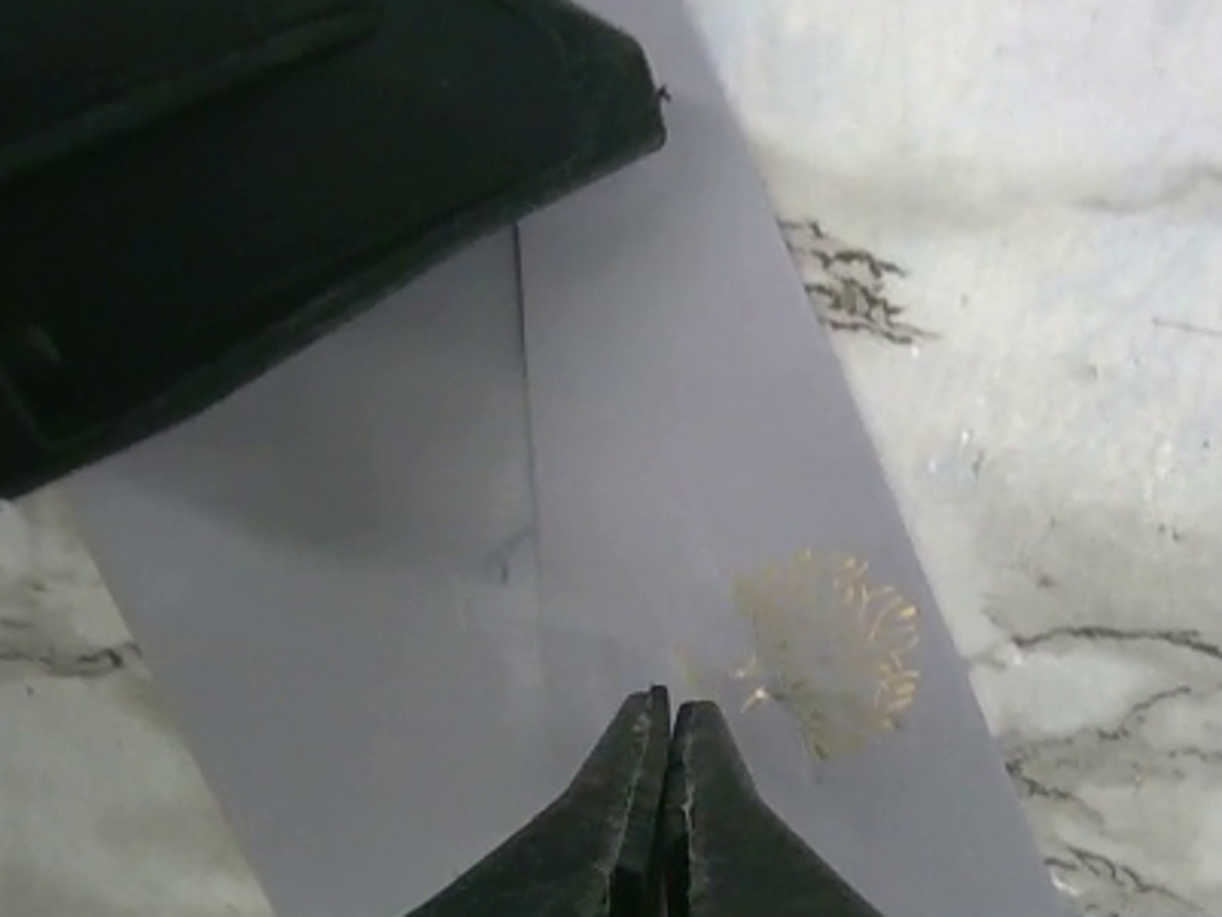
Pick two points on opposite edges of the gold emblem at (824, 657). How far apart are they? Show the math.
True size ≈ 3.0 cm
Edges: (821, 760), (828, 556)
Size in the image = √((828 − 821)² + (760 − 556)²) = 204 px
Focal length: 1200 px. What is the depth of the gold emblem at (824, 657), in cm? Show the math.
Depth = focal length × true size ÷ size in the image = 1200 × 3.0 ÷ 204 = 17.6 cm
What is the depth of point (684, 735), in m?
0.13
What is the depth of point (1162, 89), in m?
0.16
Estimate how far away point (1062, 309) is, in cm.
16.7
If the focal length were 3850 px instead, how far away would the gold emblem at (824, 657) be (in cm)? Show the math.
Depth = focal length × true size ÷ size in the image = 3850 × 3.0 ÷ 204 = 56.6 cm
